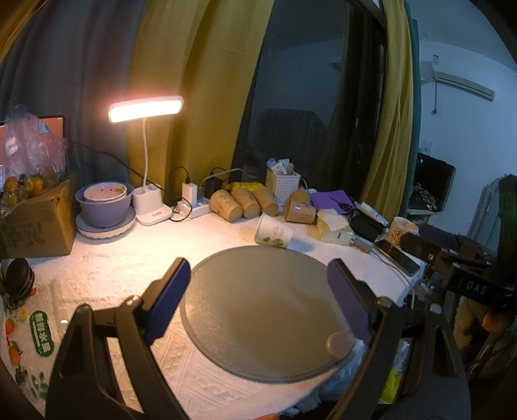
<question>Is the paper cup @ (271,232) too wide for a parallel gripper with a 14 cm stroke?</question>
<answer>No</answer>
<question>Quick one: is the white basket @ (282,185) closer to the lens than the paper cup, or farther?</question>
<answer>Farther</answer>
